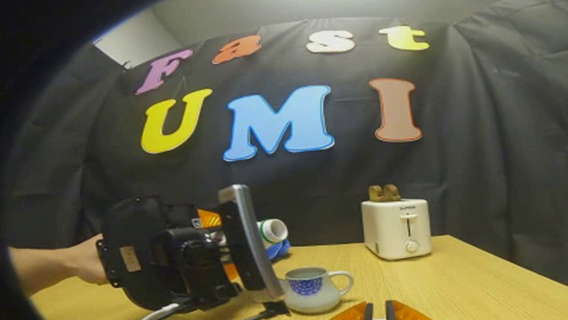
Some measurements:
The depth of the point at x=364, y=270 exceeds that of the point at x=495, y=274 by 18.8 centimetres.
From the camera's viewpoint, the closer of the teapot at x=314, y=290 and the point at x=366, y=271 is the teapot at x=314, y=290.
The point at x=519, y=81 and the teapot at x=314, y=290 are 86.3 centimetres apart.
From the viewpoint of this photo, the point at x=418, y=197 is 70.3 centimetres away.
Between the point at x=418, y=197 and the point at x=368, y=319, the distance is 72.5 centimetres.
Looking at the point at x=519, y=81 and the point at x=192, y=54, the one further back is the point at x=192, y=54.
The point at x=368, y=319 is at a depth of 9.1 centimetres.
